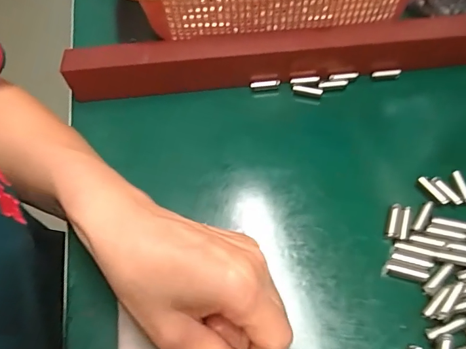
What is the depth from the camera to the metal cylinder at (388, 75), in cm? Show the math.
Edges: (370, 76), (401, 73)
Physical span across the view ≈ 2.7 cm
Apparent span = √((401 − 370)² + (76 − 73)²) = 31 px
Focal length ≈ 390 px
Depth = focal length × physical span ÷ apparent span = 390 × 2.7 ÷ 31 = 34.0 cm
